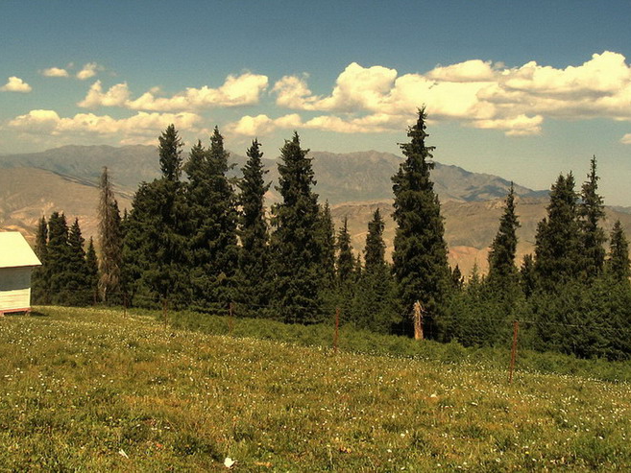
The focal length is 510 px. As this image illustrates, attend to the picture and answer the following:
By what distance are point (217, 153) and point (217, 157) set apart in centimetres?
49

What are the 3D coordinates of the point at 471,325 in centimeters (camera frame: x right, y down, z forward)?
(1545, 887, 5038)

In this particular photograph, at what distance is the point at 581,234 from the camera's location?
58.7m

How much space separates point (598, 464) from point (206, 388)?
10072mm

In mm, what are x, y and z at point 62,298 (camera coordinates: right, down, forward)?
(-38245, 9460, 78575)

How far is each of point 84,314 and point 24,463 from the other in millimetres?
41575

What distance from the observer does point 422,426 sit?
41.0ft

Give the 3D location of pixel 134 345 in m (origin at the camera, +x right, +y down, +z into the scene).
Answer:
(-7.19, 4.36, 20.58)

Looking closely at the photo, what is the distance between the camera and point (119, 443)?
33.3 feet

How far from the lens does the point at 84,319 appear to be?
42.3 m

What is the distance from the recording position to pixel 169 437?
1064 cm

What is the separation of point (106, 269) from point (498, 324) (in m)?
48.2

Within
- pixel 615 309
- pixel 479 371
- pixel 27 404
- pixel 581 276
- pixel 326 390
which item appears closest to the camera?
pixel 27 404

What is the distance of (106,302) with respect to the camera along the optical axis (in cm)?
6822

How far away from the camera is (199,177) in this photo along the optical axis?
5640 centimetres

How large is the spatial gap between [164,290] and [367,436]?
49.3m

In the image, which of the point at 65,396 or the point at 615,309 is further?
the point at 615,309

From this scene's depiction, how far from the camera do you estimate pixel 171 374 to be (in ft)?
52.9

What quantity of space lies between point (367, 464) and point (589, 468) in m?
4.37

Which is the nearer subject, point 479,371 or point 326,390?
point 326,390

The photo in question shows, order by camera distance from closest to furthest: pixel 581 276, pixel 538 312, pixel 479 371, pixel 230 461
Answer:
pixel 230 461, pixel 479 371, pixel 538 312, pixel 581 276

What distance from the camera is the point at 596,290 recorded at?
42.2m

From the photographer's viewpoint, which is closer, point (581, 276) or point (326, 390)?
point (326, 390)
